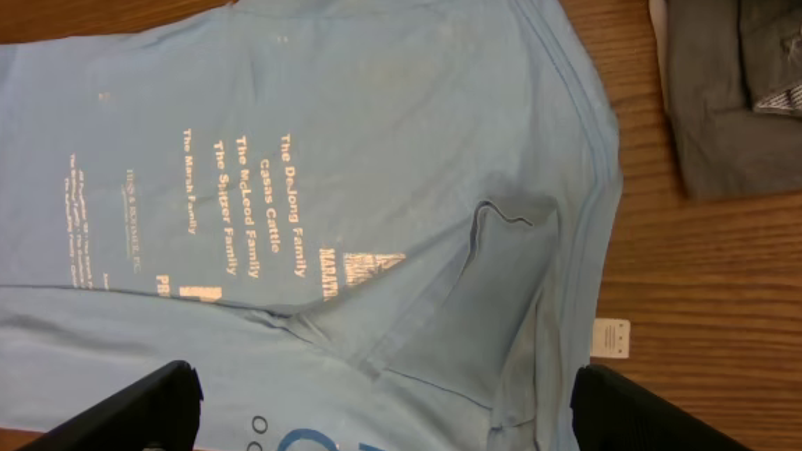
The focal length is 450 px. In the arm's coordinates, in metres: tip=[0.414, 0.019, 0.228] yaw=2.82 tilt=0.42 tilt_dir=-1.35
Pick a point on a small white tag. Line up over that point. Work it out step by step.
Small white tag: pixel (610, 342)
Where the gripper would land: (461, 249)
Error right in the picture ≈ 0.101 m
Error up in the picture ≈ -0.059 m
Picture right, in the arm's axes = (cos(yaw), sin(yaw)) = (cos(2.82), sin(2.82)) = (-0.949, 0.316)
Picture up, in the arm's axes = (-sin(yaw), cos(yaw)) = (-0.316, -0.949)
Move = error right * picture right + error up * picture up = 0.101 * (-0.949, 0.316) + (-0.059) * (-0.316, -0.949) = (-0.077, 0.088) m
Goal = tip + move = (0.414, 0.019) + (-0.077, 0.088) = (0.337, 0.107) m
Distance to move = sqrt((-0.077)^2 + 0.088^2) = 0.117 m
Lined up to begin with (within 0.02 m)? 0.117 >= 0.02, so no
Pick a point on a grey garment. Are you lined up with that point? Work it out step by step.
Grey garment: pixel (749, 152)
Where the gripper would land: (461, 249)
Error right in the picture ≈ 0.155 m
Error up in the picture ≈ 0.064 m
Picture right, in the arm's axes = (cos(yaw), sin(yaw)) = (cos(2.82), sin(2.82)) = (-0.949, 0.316)
Picture up, in the arm's axes = (-sin(yaw), cos(yaw)) = (-0.316, -0.949)
Move = error right * picture right + error up * picture up = 0.155 * (-0.949, 0.316) + 0.064 * (-0.316, -0.949) = (-0.167, -0.012) m
Goal = tip + move = (0.414, 0.019) + (-0.167, -0.012) = (0.247, 0.007) m
Distance to move = sqrt((-0.167)^2 + (-0.012)^2) = 0.167 m
Lined up (within 0.02 m)? 0.167 >= 0.02, so no
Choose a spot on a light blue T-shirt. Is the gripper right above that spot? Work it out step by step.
Light blue T-shirt: pixel (282, 190)
Where the gripper would land: (461, 249)
Error right in the picture ≈ -0.140 m
Error up in the picture ≈ 0.041 m
Picture right, in the arm's axes = (cos(yaw), sin(yaw)) = (cos(2.82), sin(2.82)) = (-0.949, 0.316)
Picture up, in the arm's axes = (-sin(yaw), cos(yaw)) = (-0.316, -0.949)
Move = error right * picture right + error up * picture up = -0.140 * (-0.949, 0.316) + 0.041 * (-0.316, -0.949) = (0.120, -0.083) m
Goal = tip + move = (0.414, 0.019) + (0.120, -0.083) = (0.534, -0.064) m
Distance to move = sqrt(0.120^2 + (-0.083)^2) = 0.146 m
Lined up (within 0.02 m)? 0.146 >= 0.02, so no
